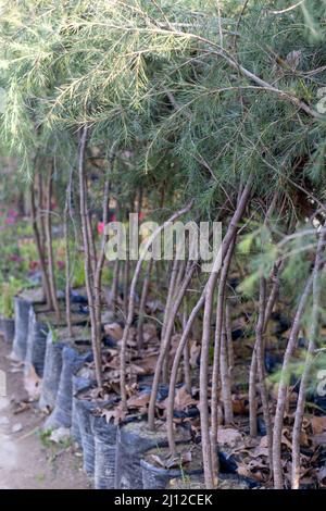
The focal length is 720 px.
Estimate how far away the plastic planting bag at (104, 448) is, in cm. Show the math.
Edges: (102, 417), (102, 489)
Real size ≈ 35.9 cm
Apparent size = 489 − 417 = 72 px
Depth = focal length × real size ÷ apparent size = 720 × 35.9 ÷ 72 = 359.0 cm
